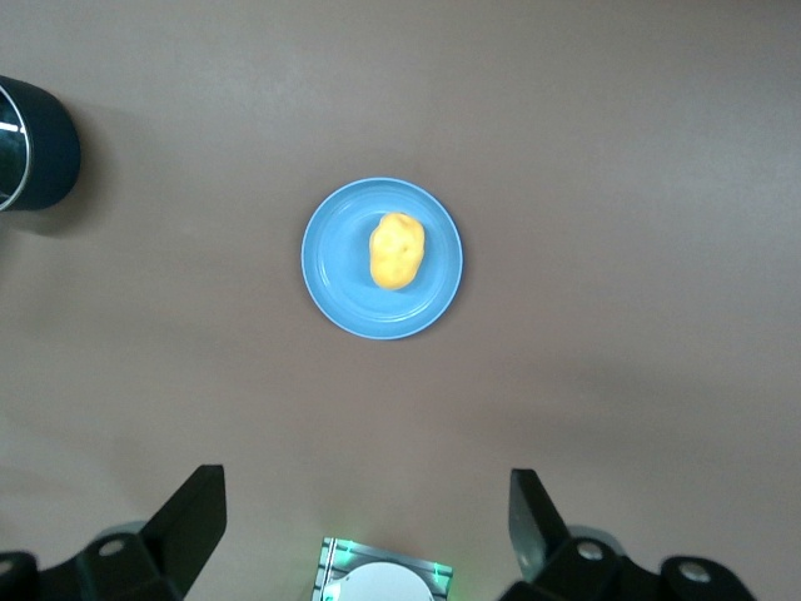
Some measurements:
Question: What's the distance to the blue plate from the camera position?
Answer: Approx. 613 mm

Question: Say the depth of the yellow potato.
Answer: Approx. 555 mm

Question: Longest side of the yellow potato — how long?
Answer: Approx. 88 mm

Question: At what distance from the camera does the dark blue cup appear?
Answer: Approx. 552 mm

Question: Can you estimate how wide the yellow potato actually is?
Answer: Approx. 61 mm

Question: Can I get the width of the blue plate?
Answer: Approx. 200 mm

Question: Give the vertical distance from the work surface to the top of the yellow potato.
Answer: Approx. 58 mm

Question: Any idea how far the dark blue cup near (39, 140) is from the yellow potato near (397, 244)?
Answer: Approx. 429 mm

